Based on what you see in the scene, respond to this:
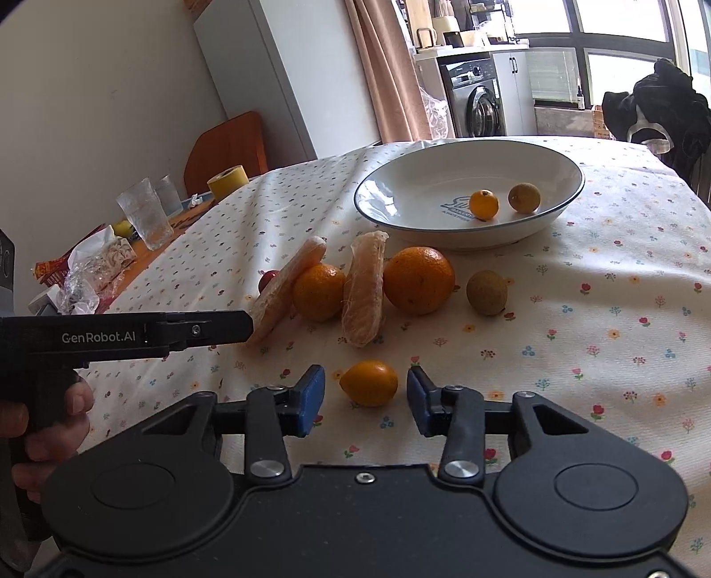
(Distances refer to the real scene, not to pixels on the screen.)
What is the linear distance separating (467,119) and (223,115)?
4.036 ft

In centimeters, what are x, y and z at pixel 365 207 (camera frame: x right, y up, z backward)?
(0.0, 7.1, -26.9)

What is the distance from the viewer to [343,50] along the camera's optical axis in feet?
3.20

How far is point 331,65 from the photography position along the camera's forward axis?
3.174 ft

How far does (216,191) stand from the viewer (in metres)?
0.58

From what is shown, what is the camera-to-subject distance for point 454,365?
0.17m

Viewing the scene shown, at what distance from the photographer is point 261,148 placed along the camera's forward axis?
1.06m

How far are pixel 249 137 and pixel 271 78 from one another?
240 mm

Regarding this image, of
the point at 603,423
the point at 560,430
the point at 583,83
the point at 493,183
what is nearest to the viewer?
the point at 560,430

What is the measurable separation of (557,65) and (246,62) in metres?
2.37

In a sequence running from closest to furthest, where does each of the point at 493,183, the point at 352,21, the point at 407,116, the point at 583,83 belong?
the point at 493,183 → the point at 352,21 → the point at 407,116 → the point at 583,83

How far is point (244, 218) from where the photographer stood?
45.2 cm

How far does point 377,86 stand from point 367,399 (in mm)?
1276

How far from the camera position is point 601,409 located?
0.12 meters

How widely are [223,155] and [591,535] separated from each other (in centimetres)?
136.8

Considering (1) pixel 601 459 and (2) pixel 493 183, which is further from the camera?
(2) pixel 493 183

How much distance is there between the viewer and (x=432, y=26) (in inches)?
51.66

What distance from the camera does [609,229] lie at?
0.21 metres

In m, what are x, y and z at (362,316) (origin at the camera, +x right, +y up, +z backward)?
(-0.001, -0.013, -0.184)

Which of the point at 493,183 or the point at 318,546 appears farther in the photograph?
the point at 493,183

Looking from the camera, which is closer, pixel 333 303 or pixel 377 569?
pixel 377 569

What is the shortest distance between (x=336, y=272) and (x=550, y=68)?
2890mm

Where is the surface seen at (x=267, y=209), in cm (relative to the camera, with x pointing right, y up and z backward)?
(-13.0, 11.2, -41.9)
